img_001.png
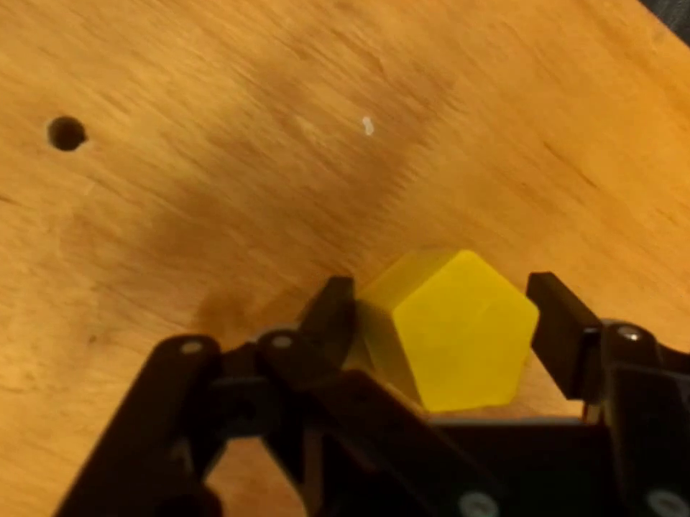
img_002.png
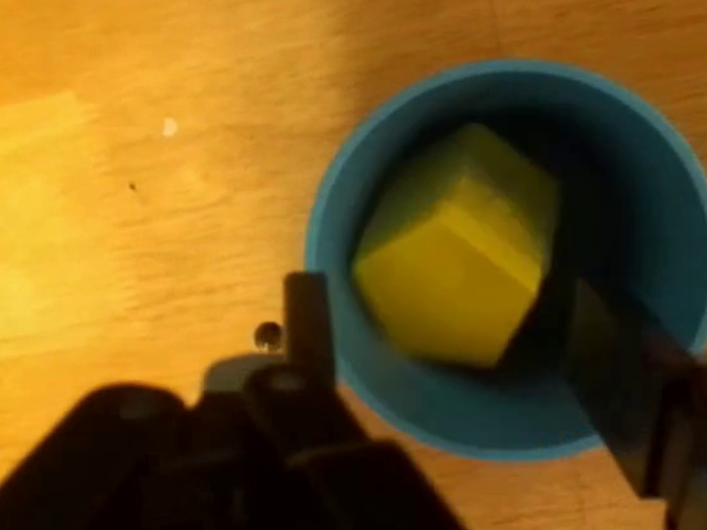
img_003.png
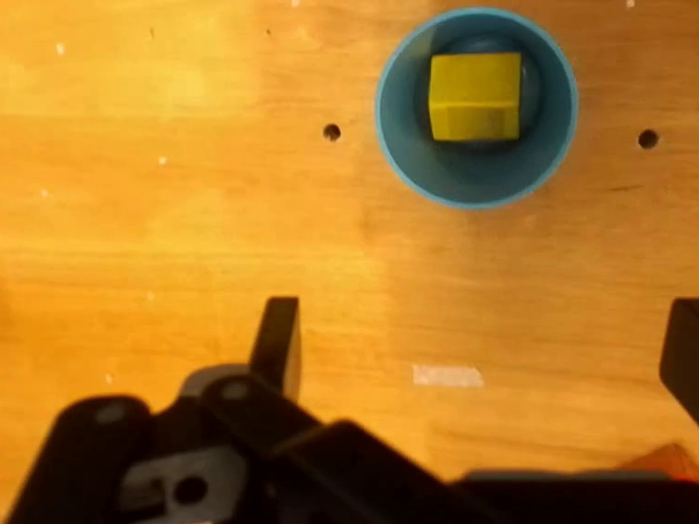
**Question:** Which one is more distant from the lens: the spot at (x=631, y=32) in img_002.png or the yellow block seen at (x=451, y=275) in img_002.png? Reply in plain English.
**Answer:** It's the spot at (x=631, y=32) in img_002.png.

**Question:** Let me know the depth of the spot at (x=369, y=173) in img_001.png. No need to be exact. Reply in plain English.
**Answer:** The depth is 7 in.

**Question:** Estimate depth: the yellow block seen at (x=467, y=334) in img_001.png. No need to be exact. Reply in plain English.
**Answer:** Roughly 5 in.

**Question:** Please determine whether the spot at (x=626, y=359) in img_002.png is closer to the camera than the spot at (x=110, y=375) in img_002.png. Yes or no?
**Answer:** yes

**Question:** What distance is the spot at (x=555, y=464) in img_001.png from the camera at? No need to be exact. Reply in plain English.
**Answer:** Close to 3 in.

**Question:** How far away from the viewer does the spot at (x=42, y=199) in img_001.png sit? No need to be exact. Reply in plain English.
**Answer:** Depth: 6 in.

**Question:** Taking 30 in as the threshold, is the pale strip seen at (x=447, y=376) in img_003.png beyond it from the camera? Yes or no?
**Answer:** no

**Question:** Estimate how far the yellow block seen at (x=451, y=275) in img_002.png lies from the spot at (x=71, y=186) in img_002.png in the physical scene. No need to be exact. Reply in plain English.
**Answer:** Looks like 6 in.

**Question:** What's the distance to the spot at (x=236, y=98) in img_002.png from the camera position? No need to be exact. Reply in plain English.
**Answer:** The spot at (x=236, y=98) in img_002.png sits about 11 in away.

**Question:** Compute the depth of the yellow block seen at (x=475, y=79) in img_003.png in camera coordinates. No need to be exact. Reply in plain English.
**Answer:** It's about 13 in away.

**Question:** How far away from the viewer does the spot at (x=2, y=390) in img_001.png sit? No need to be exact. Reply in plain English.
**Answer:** About 6 in from the camera.

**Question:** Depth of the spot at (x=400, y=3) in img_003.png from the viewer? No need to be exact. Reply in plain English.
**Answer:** Around 14 in.

